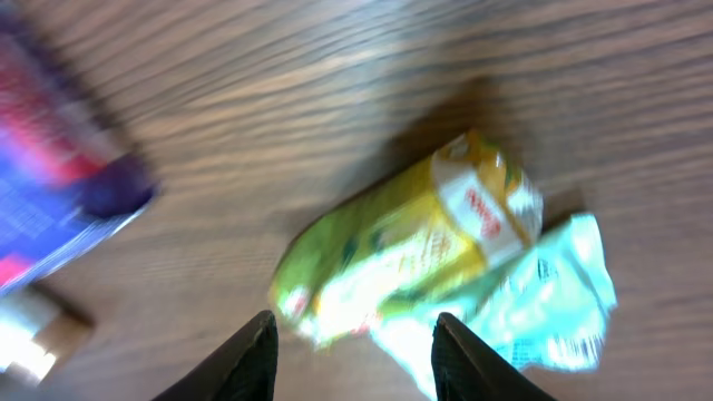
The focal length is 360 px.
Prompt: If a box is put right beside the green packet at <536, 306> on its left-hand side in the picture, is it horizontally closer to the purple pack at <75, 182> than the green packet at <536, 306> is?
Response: Yes.

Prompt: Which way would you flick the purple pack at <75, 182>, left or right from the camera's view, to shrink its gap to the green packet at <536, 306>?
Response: Right.

